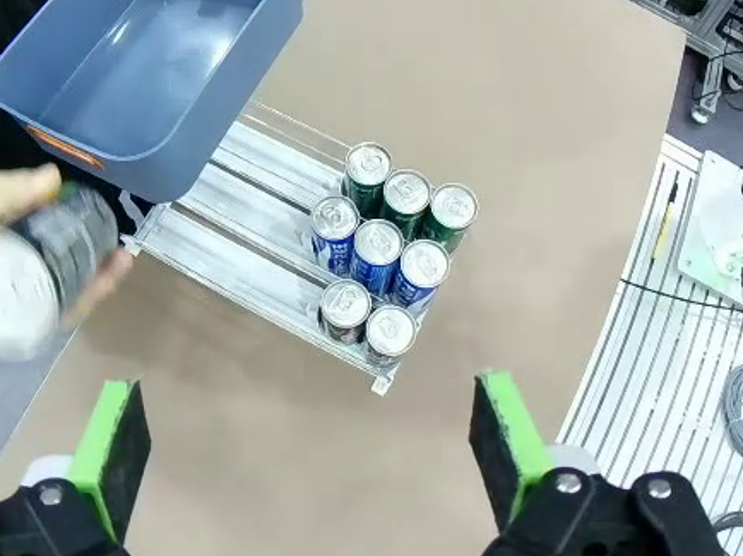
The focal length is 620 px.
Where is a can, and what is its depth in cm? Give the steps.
Pixel: (344, 303)
Edges: (321, 304), (365, 317)
Span in pixels = sqrt((365 - 321)^2 + (317 - 304)^2) = 46 px
Physical span ≈ 4.8 cm
Depth = focal length * physical span / span in pixels = 620 * 4.8 / 46 = 64.7 cm
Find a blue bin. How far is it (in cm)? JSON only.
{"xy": [139, 64], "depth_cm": 58.5}
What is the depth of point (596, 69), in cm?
87.5
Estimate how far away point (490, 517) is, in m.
0.641
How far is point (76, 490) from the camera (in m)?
0.099
